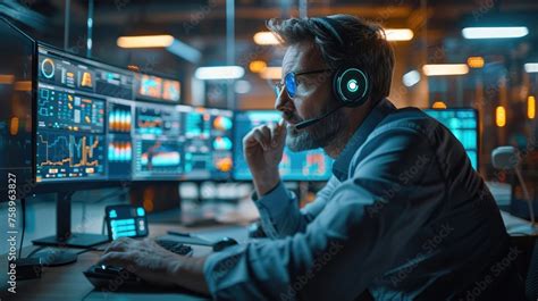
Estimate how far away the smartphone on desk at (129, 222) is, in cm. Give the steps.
Edges: (105, 222), (147, 222)
Actual size ≈ 15.3 cm
Size in pixels = 147 - 105 = 42 px
Focal length ≈ 400 px
Distance from the camera = focal length × actual size / size in pixels = 400 × 15.3 / 42 = 145.7 cm
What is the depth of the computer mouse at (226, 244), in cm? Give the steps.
Edges: (212, 248), (235, 239)
Actual size ≈ 7.9 cm
Size in pixels = √((235 - 212)² + (248 - 239)²) = 25 px
Distance from the camera = focal length × actual size / size in pixels = 400 × 7.9 / 25 = 126.4 cm
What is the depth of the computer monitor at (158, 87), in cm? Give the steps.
Edges: (137, 84), (180, 91)
Actual size ≈ 19.6 cm
Size in pixels = √((180 - 137)² + (91 - 84)²) = 44 px
Distance from the camera = focal length × actual size / size in pixels = 400 × 19.6 / 44 = 178.2 cm
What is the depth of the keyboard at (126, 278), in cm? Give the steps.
Edges: (93, 286), (192, 249)
Actual size ≈ 23.9 cm
Size in pixels = √((192 - 93)² + (286 - 249)²) = 106 px
Distance from the camera = focal length × actual size / size in pixels = 400 × 23.9 / 106 = 90.2 cm
